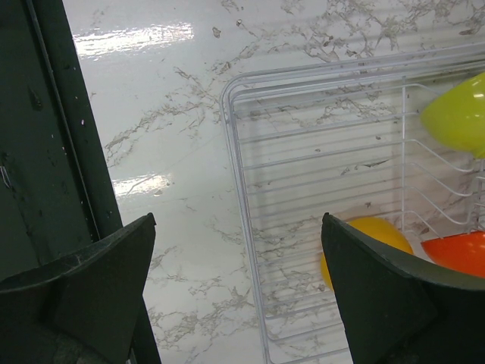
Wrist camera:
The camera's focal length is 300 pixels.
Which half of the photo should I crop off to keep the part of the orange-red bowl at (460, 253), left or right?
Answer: left
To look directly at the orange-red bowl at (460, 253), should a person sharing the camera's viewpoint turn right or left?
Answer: right
